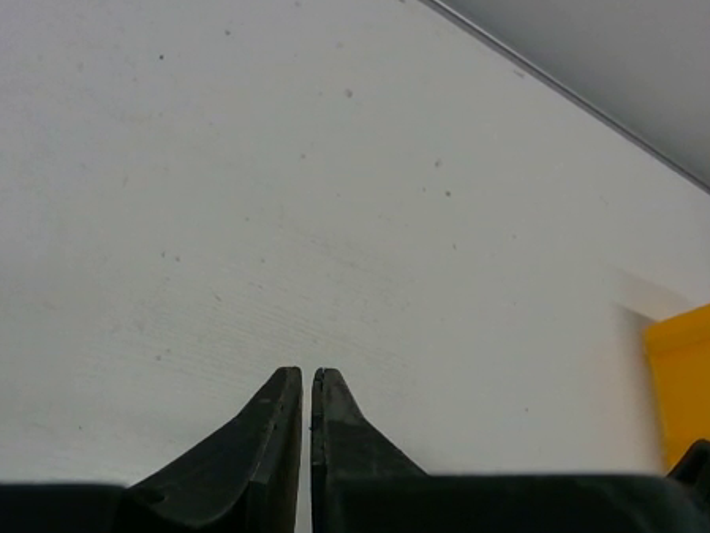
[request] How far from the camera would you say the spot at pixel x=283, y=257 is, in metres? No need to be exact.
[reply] 0.37
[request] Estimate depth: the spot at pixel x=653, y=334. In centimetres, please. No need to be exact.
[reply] 54
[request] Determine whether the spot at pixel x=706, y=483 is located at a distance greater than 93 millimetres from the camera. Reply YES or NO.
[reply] YES.
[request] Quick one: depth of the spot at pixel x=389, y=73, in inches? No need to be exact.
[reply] 20
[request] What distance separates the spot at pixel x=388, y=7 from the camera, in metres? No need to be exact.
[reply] 0.54
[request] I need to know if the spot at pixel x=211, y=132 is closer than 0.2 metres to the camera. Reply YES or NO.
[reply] NO.
